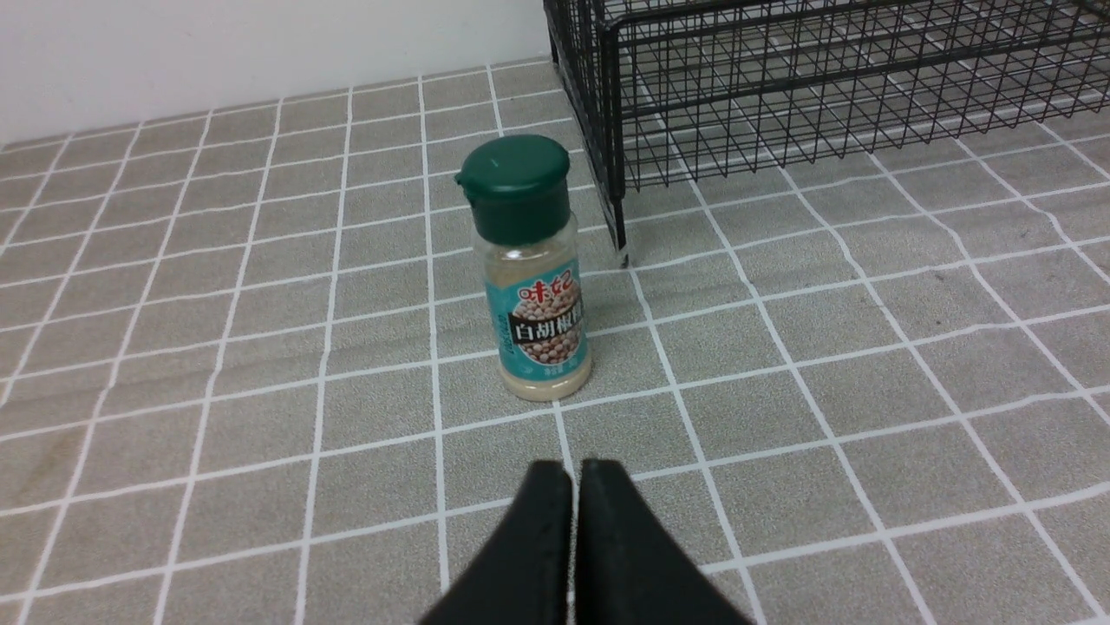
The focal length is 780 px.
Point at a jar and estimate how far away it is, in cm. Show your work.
Position in the image: (533, 278)
Edge pixels: (485, 272), (578, 263)
Span in the image = √((578 - 485)² + (272 - 263)²) = 93 px
Physical span ≈ 3.4 cm
Depth = focal length · physical span / span in the image = 780 · 3.4 / 93 = 28.5 cm
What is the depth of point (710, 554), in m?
0.258
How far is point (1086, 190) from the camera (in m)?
0.382
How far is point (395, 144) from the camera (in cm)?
48.3
